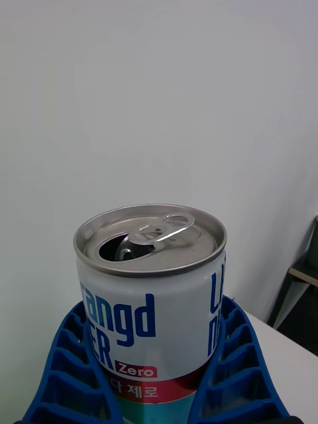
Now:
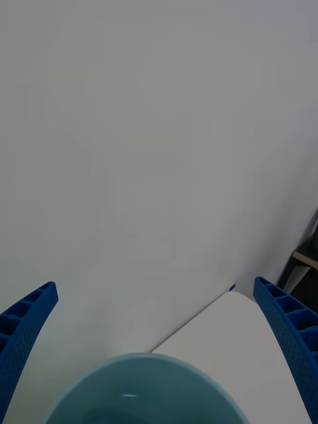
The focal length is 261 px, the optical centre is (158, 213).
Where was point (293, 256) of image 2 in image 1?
[289, 272]
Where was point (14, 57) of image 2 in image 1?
[58, 113]
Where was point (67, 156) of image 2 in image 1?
[90, 183]
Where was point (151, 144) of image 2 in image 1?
[155, 172]
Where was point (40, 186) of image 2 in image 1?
[69, 207]
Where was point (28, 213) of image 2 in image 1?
[59, 229]
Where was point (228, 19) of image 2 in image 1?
[215, 72]
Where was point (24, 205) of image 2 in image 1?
[56, 223]
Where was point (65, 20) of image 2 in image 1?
[94, 85]
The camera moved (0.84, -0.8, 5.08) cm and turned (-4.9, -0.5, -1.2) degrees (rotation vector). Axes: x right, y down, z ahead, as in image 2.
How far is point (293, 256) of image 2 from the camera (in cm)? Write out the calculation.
Same point in image 1: (289, 272)
Lens distortion: small
Corrected for the turn = (289, 272) rotated by (4.9, 0.5, 1.2) degrees = (289, 252)
Shift in x = 289 - 293 = -4 px, too small to triangulate
Depth by eye ≈ 119.6 cm
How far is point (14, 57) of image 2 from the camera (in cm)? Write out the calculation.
Same point in image 1: (58, 113)
Lens distortion: small
Corrected for the turn = (58, 113) rotated by (4.9, 0.5, 1.2) degrees = (59, 85)
Shift in x = 59 - 14 = 45 px
Pixels from centre = 59 - 158 = -99 px
Depth = (focal length · move right - pixels from centre · move ahead) / shift = (261 · 0.84 - (-99) · 5.08) / 45 = (219.24 - (-502.92)) / 45 = 722.16 / 45 = 16.0 cm
